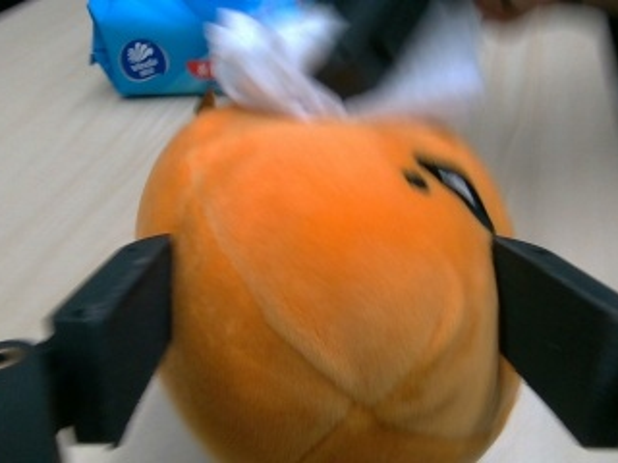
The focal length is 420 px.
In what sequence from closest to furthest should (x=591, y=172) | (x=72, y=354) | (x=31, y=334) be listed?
(x=72, y=354), (x=31, y=334), (x=591, y=172)

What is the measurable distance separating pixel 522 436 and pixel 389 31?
0.142 m

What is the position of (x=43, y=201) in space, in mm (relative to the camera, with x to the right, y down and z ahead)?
(-160, -18, 244)

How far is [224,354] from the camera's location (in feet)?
0.250

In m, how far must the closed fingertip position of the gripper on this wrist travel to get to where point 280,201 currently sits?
0.034

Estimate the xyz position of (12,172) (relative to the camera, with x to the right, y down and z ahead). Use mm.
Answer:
(-194, -39, 264)

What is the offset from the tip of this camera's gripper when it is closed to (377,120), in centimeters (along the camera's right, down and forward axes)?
(1.4, -3.8, 0.3)

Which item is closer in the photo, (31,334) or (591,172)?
(31,334)

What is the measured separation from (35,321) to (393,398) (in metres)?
0.185

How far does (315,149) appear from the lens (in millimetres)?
101

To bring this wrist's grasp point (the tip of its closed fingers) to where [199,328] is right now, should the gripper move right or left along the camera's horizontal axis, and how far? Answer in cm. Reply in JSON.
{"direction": "left", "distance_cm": 2.6}

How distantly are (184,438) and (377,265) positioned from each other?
120 millimetres

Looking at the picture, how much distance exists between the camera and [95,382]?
0.059 m

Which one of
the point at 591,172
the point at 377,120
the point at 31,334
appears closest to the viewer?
the point at 377,120

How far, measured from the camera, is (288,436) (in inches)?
2.86

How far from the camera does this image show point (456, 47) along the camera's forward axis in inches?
4.79

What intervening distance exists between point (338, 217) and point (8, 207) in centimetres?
24.6

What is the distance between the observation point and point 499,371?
0.281 feet

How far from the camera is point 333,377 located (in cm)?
7.0

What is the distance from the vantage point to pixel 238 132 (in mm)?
107

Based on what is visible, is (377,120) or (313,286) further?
(377,120)

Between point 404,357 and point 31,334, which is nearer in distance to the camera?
point 404,357

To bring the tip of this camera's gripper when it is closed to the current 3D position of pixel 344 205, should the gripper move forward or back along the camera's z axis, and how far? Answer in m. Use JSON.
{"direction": "back", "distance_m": 0.031}

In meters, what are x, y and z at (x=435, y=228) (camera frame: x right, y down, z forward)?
(0.025, -0.001, 0.085)

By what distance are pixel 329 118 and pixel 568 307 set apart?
0.235 ft

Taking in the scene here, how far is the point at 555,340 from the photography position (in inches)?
2.80

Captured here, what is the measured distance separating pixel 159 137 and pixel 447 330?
25.6cm
